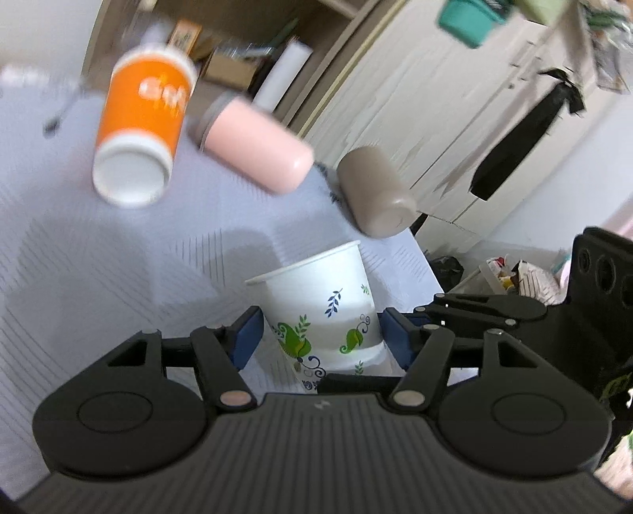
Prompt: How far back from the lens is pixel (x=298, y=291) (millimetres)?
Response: roughly 134 mm

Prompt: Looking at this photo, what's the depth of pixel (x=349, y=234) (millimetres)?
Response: roughly 354 mm

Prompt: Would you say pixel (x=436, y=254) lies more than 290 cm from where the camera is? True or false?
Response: false

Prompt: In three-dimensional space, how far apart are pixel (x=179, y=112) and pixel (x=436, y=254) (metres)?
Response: roughly 1.346 m

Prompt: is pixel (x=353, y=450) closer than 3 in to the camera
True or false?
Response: true

